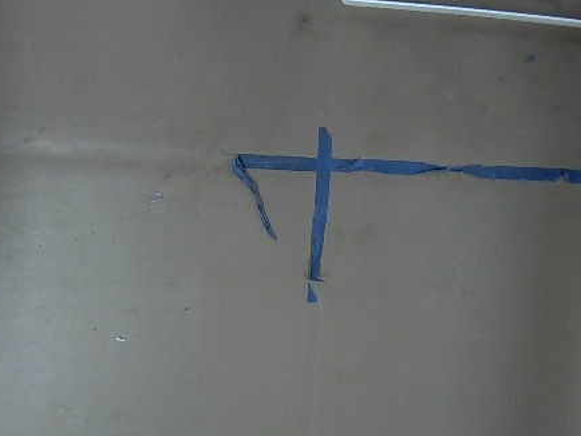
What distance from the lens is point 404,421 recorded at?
1.572 feet

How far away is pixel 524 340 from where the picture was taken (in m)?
0.48

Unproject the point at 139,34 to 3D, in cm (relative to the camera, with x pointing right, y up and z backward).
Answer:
(-10.3, 12.6, -42.3)

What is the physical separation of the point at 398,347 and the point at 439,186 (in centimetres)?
12.5

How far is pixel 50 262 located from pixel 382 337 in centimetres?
25.0

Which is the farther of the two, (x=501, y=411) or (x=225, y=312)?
(x=501, y=411)

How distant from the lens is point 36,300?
0.44 meters

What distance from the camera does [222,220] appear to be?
1.460 ft

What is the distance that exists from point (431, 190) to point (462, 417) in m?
0.18

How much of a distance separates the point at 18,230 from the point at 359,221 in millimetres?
244

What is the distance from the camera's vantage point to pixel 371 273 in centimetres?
46.1

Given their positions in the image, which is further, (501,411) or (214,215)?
(501,411)

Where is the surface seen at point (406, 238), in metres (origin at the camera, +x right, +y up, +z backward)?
(0.085, -0.015, -0.461)

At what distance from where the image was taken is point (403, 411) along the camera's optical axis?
1.568 feet

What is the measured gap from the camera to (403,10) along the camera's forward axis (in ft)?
1.44

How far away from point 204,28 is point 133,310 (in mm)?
207

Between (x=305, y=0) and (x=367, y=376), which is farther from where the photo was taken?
(x=367, y=376)

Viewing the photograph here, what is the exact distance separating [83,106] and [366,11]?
0.679 ft

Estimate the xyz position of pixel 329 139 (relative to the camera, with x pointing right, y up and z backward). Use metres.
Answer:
(0.028, 0.056, -0.446)

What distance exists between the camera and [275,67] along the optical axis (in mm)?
435

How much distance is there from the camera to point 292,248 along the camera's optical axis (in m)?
0.45
